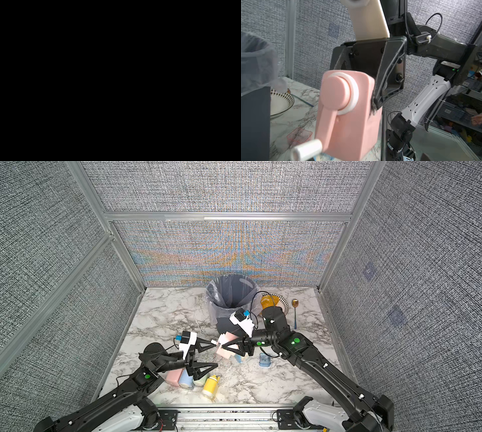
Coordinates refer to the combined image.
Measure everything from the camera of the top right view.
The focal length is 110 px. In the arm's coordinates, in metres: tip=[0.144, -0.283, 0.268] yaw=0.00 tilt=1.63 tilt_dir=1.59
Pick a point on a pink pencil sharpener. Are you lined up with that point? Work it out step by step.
Pink pencil sharpener: pixel (348, 117)
Spot straight below the gripper: (364, 157)
Gap right in the image ~ -0.023 m
Gap up in the image ~ 0.011 m
Image right, in the arm's axes = (cos(yaw), sin(yaw)) = (cos(0.00), sin(0.00)) = (1.000, 0.000)
Image up, in the arm's axes = (-sin(yaw), cos(yaw)) = (0.000, 1.000)
Move = gap right * image right + gap up * image up = -0.023 * (1.000, 0.000) + 0.011 * (0.000, 1.000) = (-0.023, 0.011) m
Target = tip + move = (0.144, -0.283) + (-0.023, 0.011) = (0.121, -0.272) m
Length of the move = sqrt((-0.023)**2 + 0.011**2) = 0.025 m
Lined up (within 0.02 m)? 0.025 >= 0.02, so no
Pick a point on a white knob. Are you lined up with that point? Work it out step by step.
White knob: pixel (305, 152)
Spot straight below the gripper: (364, 157)
Gap right in the image ~ -0.045 m
Gap up in the image ~ -0.015 m (measured parallel to the ground, though from here the point appears above the landing spot)
Image right, in the arm's axes = (cos(yaw), sin(yaw)) = (cos(0.00), sin(0.00)) = (1.000, 0.000)
Image up, in the arm's axes = (-sin(yaw), cos(yaw)) = (0.000, 1.000)
Move = gap right * image right + gap up * image up = -0.045 * (1.000, 0.000) + (-0.015) * (0.000, 1.000) = (-0.045, -0.015) m
Target = tip + move = (0.144, -0.283) + (-0.045, -0.015) = (0.099, -0.298) m
Length of the move = sqrt((-0.045)**2 + (-0.015)**2) = 0.047 m
Lined up (within 0.02 m)? 0.047 >= 0.02, so no
